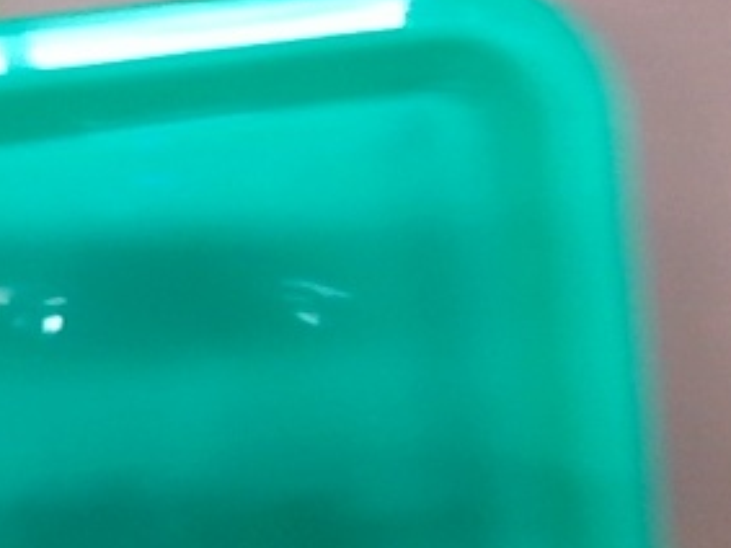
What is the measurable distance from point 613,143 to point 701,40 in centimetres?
5.4

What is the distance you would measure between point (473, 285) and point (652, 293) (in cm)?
4.7

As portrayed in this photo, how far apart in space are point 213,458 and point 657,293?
4.69 inches

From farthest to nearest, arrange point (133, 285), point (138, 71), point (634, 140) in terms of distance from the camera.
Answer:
point (634, 140) → point (133, 285) → point (138, 71)

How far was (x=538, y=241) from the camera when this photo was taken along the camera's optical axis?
241 millimetres

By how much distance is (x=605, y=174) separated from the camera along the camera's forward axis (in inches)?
8.71

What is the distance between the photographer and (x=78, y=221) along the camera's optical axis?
229 mm

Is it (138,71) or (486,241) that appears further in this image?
(486,241)

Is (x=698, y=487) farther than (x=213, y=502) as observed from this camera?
Yes

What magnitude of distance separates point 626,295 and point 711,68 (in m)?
0.069

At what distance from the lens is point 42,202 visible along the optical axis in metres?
0.227

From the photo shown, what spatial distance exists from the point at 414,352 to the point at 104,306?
0.249 feet

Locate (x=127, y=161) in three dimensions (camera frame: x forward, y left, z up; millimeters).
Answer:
(229, 55, 26)

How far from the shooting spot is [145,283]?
234 mm

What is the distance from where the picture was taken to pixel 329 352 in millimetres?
245

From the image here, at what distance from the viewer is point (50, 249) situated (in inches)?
8.99

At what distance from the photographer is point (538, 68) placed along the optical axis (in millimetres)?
218

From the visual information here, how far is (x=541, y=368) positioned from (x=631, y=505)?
0.038 m

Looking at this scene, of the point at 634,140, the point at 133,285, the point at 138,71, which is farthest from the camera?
the point at 634,140

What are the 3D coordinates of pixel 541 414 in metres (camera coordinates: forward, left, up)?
(0.252, -0.043, -0.035)

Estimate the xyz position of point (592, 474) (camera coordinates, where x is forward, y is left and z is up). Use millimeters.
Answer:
(242, -53, -47)

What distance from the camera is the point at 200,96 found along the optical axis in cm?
21.7
